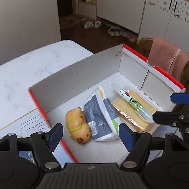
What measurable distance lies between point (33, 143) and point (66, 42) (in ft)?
1.811

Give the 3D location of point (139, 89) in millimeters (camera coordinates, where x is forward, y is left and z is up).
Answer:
(395, -140, 14)

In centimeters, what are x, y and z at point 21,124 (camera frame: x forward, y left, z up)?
(30.9, 19.4, -8.1)

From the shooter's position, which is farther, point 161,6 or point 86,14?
point 86,14

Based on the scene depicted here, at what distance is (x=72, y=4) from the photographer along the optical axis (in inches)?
101.18

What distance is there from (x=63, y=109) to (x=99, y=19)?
8.473 feet

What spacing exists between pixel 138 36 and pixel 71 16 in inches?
66.18

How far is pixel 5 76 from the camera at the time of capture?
0.418 metres

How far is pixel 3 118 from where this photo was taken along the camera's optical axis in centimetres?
31.4

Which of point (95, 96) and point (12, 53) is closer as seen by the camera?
point (95, 96)

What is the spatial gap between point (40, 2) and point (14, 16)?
263mm

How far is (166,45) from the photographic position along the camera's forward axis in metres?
0.530

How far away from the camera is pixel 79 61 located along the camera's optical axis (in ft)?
0.983

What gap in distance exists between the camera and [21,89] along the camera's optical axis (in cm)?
38.1

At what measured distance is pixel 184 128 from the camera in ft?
0.378

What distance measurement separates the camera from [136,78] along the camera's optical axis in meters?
0.386

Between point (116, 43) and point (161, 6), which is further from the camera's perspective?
point (116, 43)
